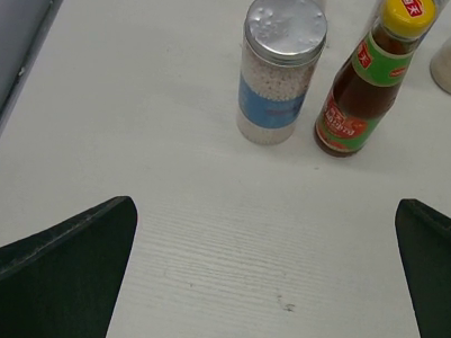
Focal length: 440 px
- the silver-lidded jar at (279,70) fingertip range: 17 cm
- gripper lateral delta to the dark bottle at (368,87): Right: 7 cm
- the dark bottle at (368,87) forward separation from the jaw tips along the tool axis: 16 cm
